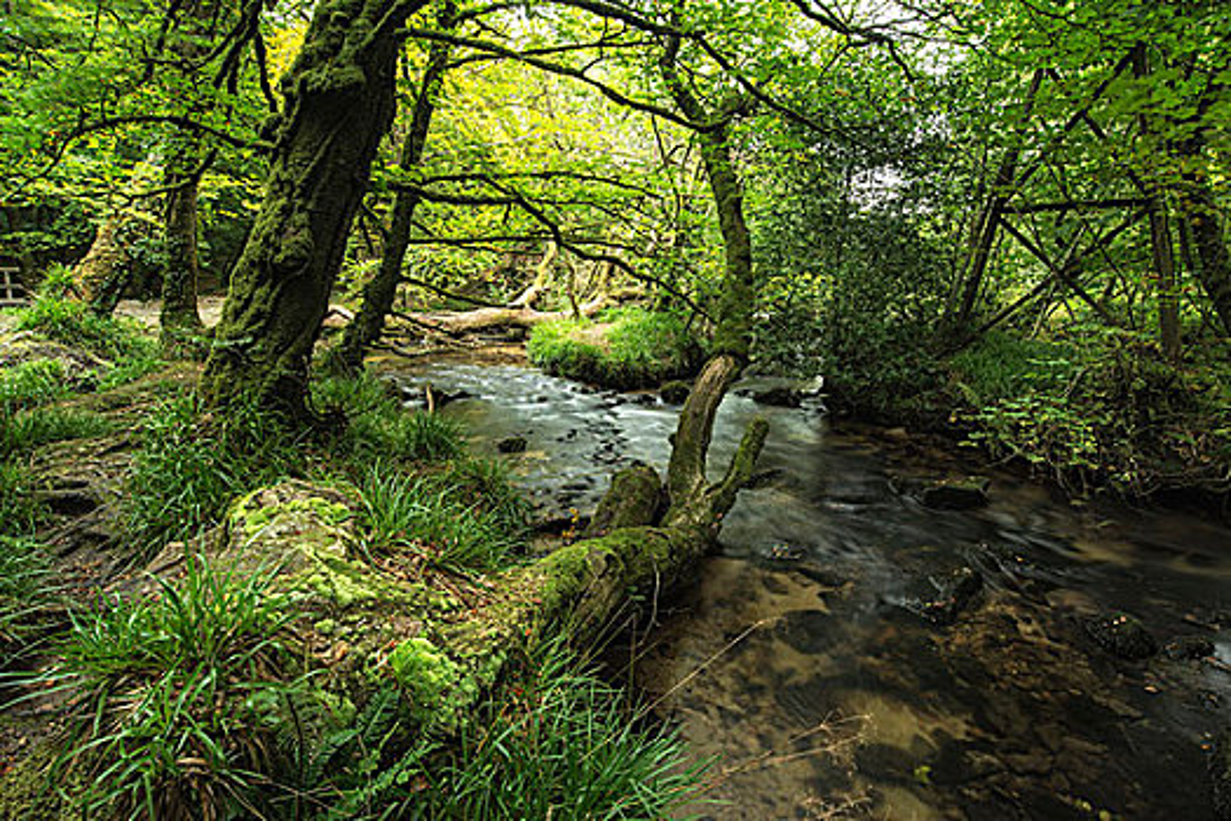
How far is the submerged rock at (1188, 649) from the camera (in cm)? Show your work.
Edge pixels: (1163, 649), (1215, 649)
Real span ≈ 40.1 cm
Span in the image = 1215 − 1163 = 52 px
Focal length ≈ 510 px
Depth = focal length × real span ÷ span in the image = 510 × 40.1 ÷ 52 = 393.3 cm
